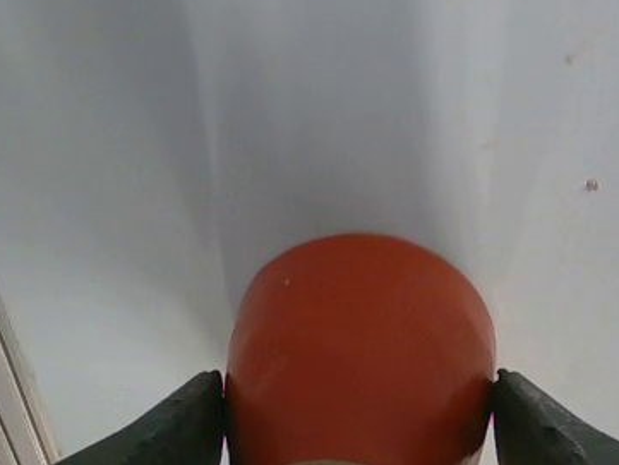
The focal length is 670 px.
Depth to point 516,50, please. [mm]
The camera is 123mm from point 516,50.

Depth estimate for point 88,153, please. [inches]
Point 88,153 sits about 5.9in away.

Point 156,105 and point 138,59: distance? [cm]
0.9cm or so.

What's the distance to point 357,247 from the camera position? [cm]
Somewhere near 14.0cm.

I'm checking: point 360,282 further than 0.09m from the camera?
yes

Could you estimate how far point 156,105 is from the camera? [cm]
Maybe 14.2cm.

